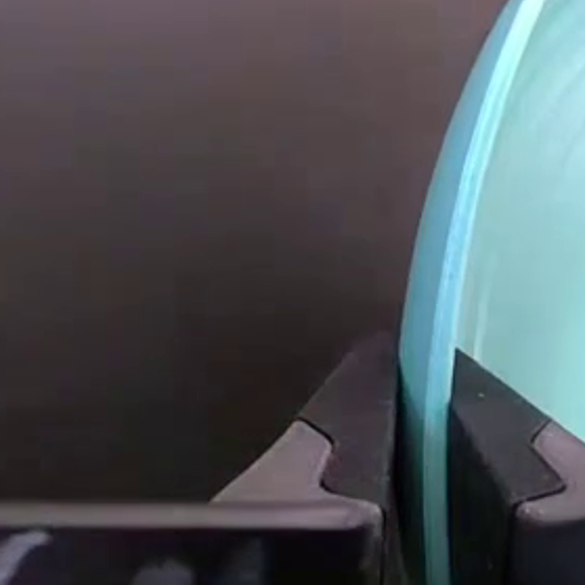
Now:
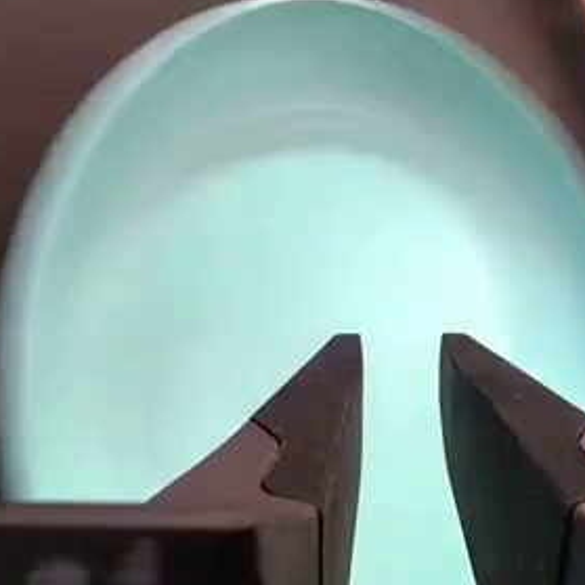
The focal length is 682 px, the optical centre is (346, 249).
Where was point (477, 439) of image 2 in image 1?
on the gripper
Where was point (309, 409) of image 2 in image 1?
on the gripper
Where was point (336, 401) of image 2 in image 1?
on the gripper
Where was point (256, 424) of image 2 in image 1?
on the gripper
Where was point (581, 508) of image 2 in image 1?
on the gripper
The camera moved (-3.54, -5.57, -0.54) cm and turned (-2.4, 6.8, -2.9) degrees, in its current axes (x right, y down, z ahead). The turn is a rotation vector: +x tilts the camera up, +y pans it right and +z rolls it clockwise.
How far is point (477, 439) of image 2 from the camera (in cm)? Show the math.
Match in image 1: it moves with the camera, so can't triangulate
Depth by eye ~ 8.4 cm
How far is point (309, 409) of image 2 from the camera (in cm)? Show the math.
Match in image 1: it moves with the camera, so can't triangulate
Depth by eye ~ 7.7 cm
